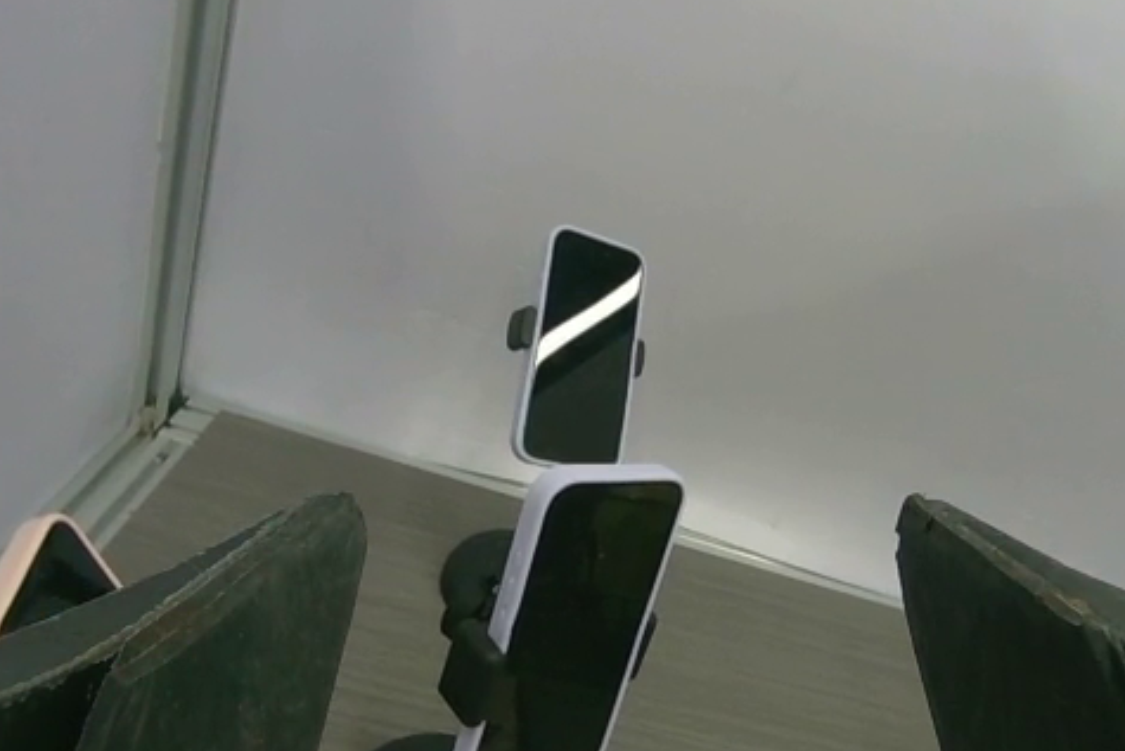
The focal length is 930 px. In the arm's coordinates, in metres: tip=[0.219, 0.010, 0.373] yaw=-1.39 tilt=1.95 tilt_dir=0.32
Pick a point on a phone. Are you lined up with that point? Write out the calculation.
Phone: at (576, 600)
Spot straight below the gripper: below the image
Error right in the image ~ 0.028 m
Error up in the image ~ 0.162 m
Image right, in the arm's axes = (cos(yaw), sin(yaw)) = (cos(-1.39), sin(-1.39)) = (0.180, -0.984)
Image up, in the arm's axes = (-sin(yaw), cos(yaw)) = (0.984, 0.180)
Move = error right * image right + error up * image up = 0.028 * (0.180, -0.984) + 0.162 * (0.984, 0.180) = (0.164, 0.002) m
Target = tip + move = (0.219, 0.010) + (0.164, 0.002) = (0.383, 0.012) m
Distance to move = sqrt(0.164**2 + 0.002**2) = 0.164 m
Lined up (within 0.02 m)? 0.164 >= 0.02, so no
